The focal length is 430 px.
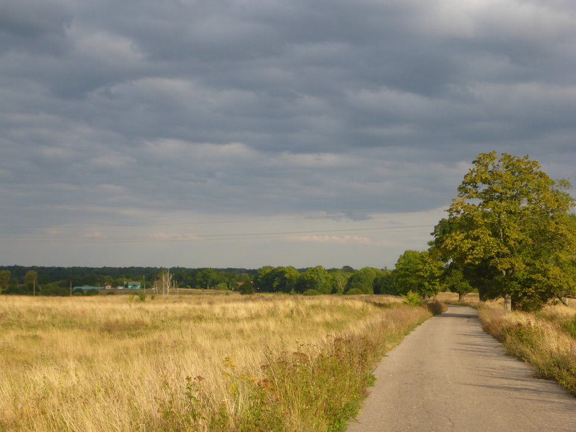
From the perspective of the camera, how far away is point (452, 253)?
34213 millimetres

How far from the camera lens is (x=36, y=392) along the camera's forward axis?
7970 mm

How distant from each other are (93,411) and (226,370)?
352cm

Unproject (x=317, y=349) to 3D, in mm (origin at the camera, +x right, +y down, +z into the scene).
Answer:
(729, 3312, 10592)

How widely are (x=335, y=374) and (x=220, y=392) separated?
103 inches

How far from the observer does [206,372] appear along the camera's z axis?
8727 millimetres

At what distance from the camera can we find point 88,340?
18832 millimetres

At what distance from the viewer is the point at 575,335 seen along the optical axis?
51.7ft

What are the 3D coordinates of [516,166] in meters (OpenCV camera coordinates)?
(18.06, -3.86, 33.69)

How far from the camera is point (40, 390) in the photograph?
820 cm

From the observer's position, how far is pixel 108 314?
97.7 feet

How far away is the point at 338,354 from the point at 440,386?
92.6 inches

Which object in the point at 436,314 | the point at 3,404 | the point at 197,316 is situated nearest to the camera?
the point at 3,404

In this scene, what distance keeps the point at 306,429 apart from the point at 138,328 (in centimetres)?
2058

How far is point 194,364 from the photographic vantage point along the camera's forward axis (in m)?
9.85

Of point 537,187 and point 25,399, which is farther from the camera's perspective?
point 537,187

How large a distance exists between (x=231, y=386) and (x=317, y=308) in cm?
2814

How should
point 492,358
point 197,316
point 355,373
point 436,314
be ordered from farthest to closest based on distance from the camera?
point 436,314 → point 197,316 → point 492,358 → point 355,373

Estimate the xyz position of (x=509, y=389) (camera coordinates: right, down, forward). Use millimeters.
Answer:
(4759, 3742, 9154)

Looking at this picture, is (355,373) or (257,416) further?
(355,373)

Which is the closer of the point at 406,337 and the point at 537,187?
the point at 406,337

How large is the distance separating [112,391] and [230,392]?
9.29 ft

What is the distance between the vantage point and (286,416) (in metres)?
5.94
